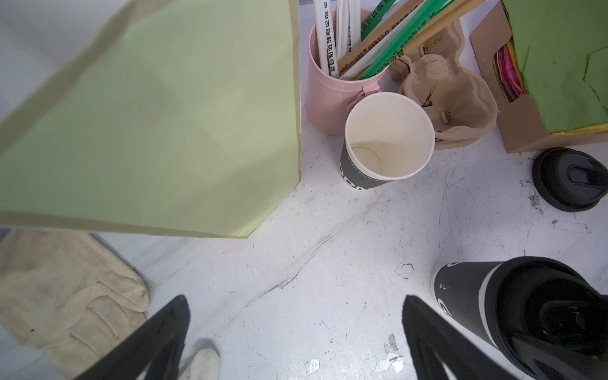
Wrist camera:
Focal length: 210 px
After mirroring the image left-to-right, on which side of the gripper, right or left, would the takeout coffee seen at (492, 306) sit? left
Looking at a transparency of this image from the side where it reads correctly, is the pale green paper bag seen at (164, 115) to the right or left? left
